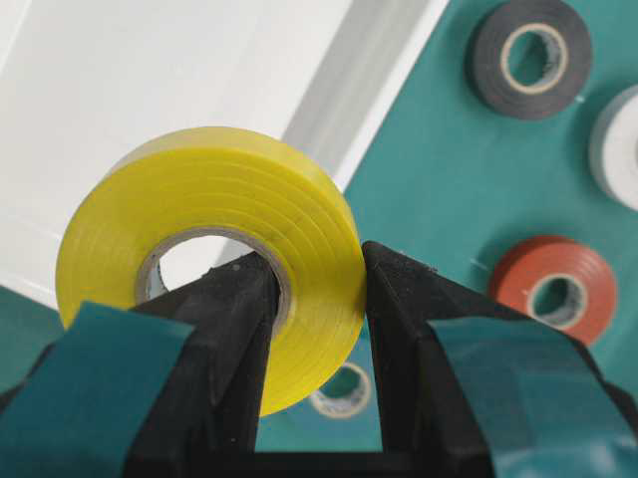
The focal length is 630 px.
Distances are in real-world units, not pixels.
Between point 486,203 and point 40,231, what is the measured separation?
0.269m

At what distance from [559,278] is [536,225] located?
0.038 metres

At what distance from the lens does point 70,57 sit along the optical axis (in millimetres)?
353

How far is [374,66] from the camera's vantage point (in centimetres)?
35.4

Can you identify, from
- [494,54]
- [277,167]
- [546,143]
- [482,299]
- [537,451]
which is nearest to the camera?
[537,451]

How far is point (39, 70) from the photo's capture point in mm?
353

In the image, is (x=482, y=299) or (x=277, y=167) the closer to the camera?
(x=482, y=299)

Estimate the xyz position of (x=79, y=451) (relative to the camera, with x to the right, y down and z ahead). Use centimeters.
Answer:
(-2.4, 2.2, 6.5)

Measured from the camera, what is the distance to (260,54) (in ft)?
1.184

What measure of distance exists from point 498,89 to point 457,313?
275 mm

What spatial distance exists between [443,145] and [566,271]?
106mm

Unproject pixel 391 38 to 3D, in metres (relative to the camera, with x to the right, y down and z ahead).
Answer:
(0.045, -0.108, 0.348)

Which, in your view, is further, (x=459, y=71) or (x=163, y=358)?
(x=459, y=71)

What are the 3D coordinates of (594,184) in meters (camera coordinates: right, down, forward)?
(0.175, -0.031, 0.388)

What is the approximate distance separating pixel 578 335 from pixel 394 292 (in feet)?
1.025

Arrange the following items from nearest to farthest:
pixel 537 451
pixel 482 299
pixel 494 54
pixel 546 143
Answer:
pixel 537 451 → pixel 482 299 → pixel 494 54 → pixel 546 143

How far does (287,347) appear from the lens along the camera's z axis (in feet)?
0.513

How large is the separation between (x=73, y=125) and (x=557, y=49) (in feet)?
0.907

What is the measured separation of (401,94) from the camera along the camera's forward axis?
0.368 m

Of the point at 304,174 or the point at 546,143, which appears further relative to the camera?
the point at 546,143

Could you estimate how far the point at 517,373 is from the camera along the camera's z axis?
79mm

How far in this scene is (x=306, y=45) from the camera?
0.362 metres

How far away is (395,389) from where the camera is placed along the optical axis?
0.392 ft
